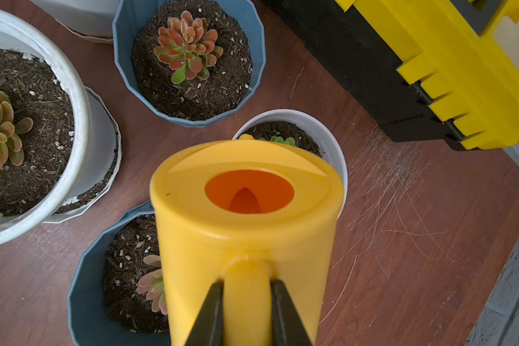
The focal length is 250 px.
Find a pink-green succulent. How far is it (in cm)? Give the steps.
Pixel: (188, 48)
Endpoints: (164, 63), (216, 30)
Size in the image = √((216 - 164)² + (63 - 30)²) = 62 px
Physical size ≈ 5.9 cm
Distance from the camera = focal length · physical size / size in the image = 250 · 5.9 / 62 = 23.8 cm
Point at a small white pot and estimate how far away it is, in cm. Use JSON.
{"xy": [310, 125], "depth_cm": 26.1}
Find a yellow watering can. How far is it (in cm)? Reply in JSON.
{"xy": [264, 283], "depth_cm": 6.9}
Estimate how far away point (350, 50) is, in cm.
30.5
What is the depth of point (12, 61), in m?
0.22
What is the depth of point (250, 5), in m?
0.24
